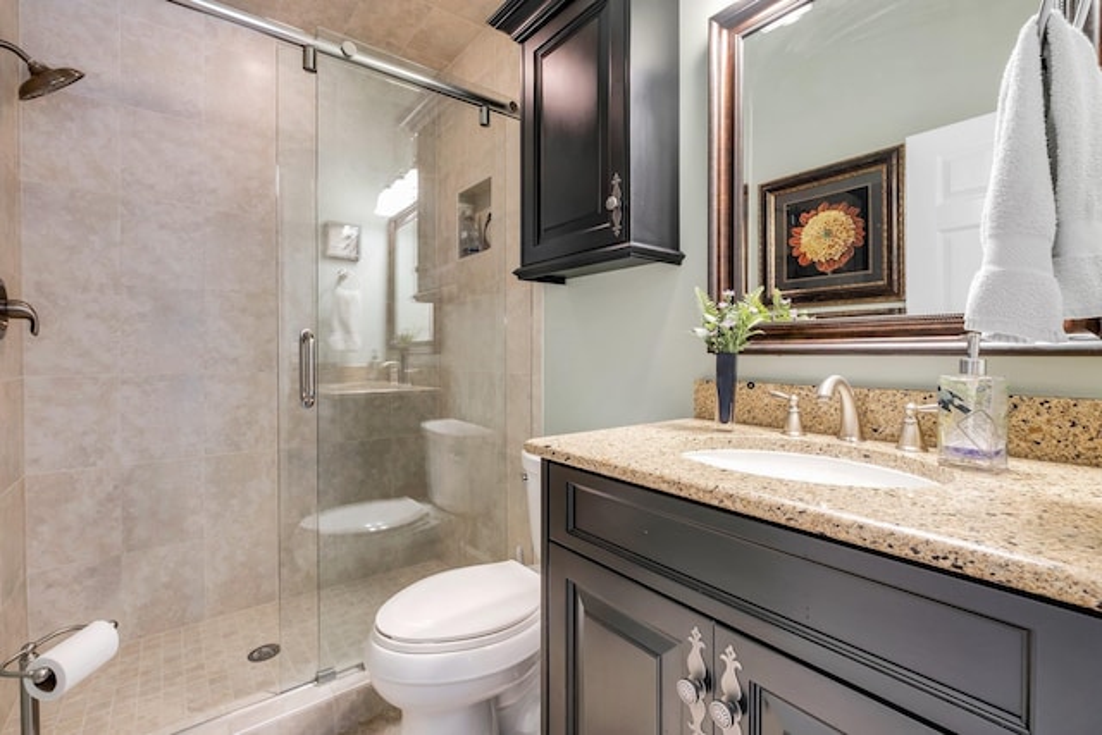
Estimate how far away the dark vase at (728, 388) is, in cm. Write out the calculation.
Edges: (726, 352), (726, 425)
Actual size: about 16.8 cm
Apparent size = 425 - 352 = 73 px
Focal length: about 500 px
Distance from the camera = focal length * actual size / apparent size = 500 * 16.8 / 73 = 115.1 cm
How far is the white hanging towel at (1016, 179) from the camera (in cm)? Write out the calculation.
Edges: (1032, 16), (1032, 343)
Actual size: about 39.7 cm
Apparent size = 343 - 16 = 327 px
Distance from the camera = focal length * actual size / apparent size = 500 * 39.7 / 327 = 60.7 cm
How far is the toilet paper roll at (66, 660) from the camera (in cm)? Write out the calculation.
Edges: (26, 689), (118, 631)
Actual size: about 20.6 cm
Apparent size = sqrt((118 - 26)^2 + (689 - 631)^2) = 109 px
Distance from the camera = focal length * actual size / apparent size = 500 * 20.6 / 109 = 94.5 cm
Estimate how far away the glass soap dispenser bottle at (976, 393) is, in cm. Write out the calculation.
Edges: (974, 332), (973, 469)
Actual size: about 21.3 cm
Apparent size = sqrt((974 - 973)^2 + (469 - 332)^2) = 137 px
Distance from the camera = focal length * actual size / apparent size = 500 * 21.3 / 137 = 77.7 cm
